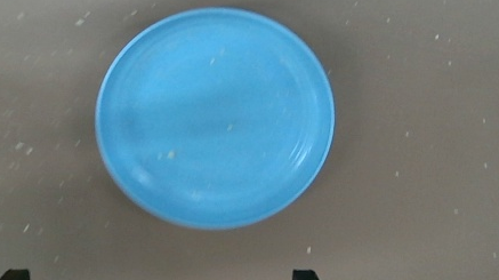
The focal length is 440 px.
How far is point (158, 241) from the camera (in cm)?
44.3
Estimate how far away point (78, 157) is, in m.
0.409
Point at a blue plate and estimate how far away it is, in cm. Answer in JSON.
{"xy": [216, 106], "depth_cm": 38.4}
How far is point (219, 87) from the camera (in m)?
0.377
